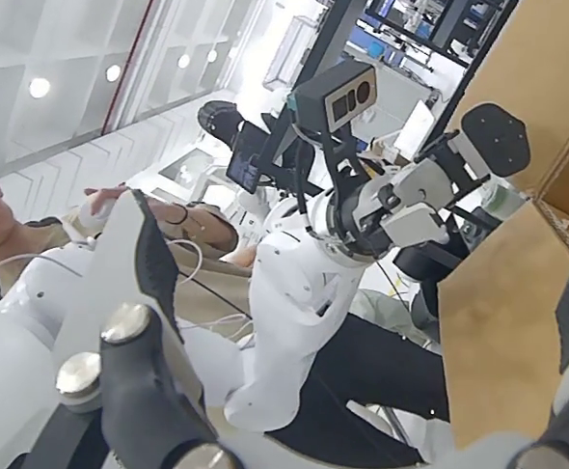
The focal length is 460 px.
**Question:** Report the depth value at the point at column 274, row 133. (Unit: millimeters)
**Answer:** approx. 902 millimeters

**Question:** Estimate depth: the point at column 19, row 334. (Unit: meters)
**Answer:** approx. 0.46 meters

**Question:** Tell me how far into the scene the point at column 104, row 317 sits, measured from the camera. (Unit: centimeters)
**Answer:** approx. 10 centimeters

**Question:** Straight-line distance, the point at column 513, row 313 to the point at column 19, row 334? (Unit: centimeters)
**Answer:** approx. 39 centimeters

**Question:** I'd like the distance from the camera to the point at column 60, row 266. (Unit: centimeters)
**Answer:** approx. 59 centimeters

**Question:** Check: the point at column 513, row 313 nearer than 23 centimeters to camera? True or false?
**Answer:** false

